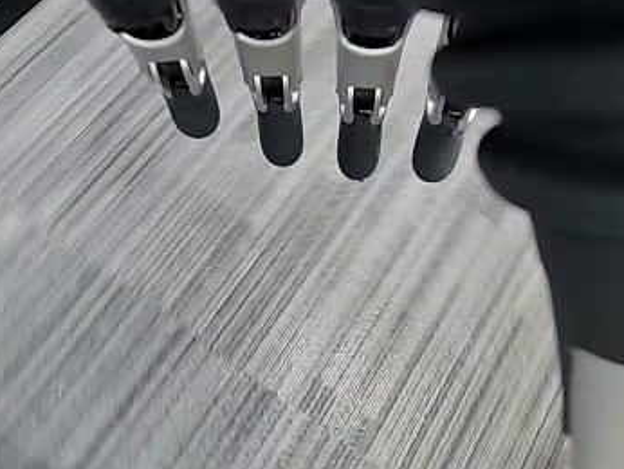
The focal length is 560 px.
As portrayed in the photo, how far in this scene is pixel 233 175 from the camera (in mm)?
683

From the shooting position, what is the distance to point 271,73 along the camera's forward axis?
161 millimetres

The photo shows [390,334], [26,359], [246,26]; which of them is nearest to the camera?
[246,26]

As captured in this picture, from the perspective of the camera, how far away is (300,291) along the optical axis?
0.66 meters

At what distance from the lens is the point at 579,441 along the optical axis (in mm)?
91

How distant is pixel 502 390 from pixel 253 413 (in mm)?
311

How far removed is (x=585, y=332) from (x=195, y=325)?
57.2 cm

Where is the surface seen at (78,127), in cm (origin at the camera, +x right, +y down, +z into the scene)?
(-25.9, -11.6, 65.6)

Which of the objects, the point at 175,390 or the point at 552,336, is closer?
the point at 175,390

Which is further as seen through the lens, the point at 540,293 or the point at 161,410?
the point at 540,293

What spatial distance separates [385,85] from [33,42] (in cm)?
62.7

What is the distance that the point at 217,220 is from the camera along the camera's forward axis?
66.0 centimetres

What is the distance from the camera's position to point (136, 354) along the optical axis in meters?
0.59

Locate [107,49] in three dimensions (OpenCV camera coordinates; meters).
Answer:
(-0.235, -0.209, 0.694)

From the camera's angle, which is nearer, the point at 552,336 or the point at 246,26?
the point at 246,26

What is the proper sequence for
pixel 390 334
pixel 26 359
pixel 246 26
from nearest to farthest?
pixel 246 26, pixel 26 359, pixel 390 334

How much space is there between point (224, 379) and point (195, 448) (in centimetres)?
7.8

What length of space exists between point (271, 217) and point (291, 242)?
0.124 ft

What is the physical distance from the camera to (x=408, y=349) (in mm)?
665

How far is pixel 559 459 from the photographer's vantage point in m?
0.66

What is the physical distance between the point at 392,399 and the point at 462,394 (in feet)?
0.30

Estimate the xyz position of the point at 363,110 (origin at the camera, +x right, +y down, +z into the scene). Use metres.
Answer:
(0.016, -0.036, 0.177)

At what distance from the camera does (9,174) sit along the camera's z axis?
2.041 feet
